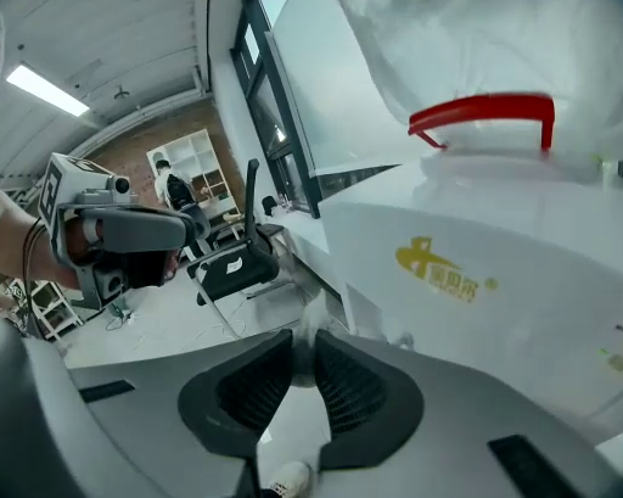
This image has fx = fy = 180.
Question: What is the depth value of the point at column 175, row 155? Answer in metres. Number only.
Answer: 2.234

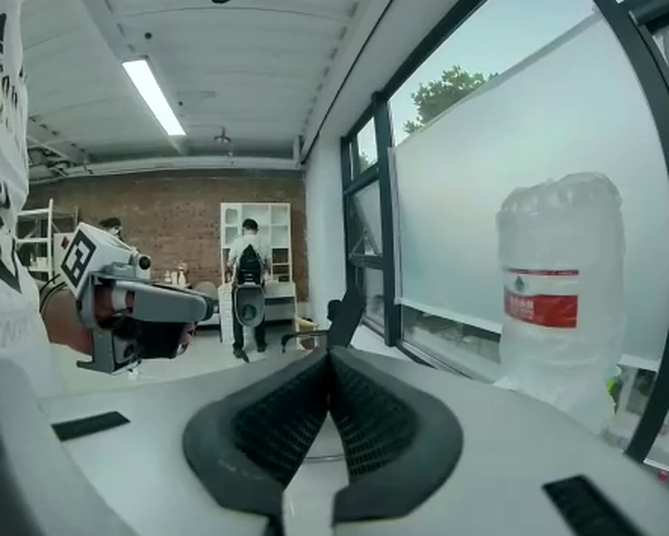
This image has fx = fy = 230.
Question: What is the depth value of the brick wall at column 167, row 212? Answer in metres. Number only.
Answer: 2.924

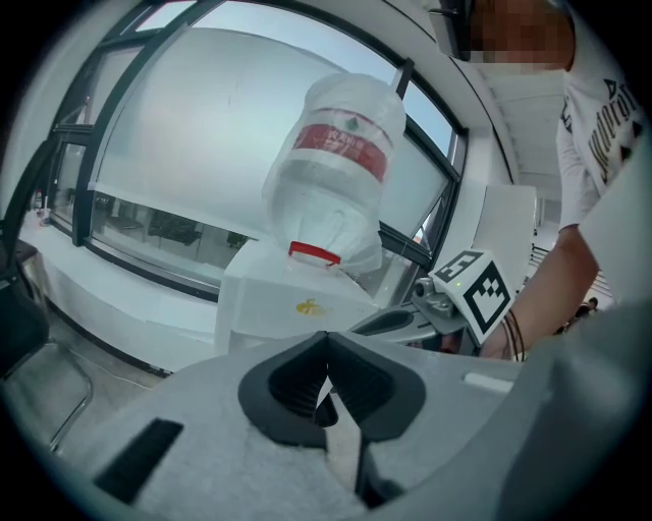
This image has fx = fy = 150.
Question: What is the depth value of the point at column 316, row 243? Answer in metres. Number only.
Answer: 0.292

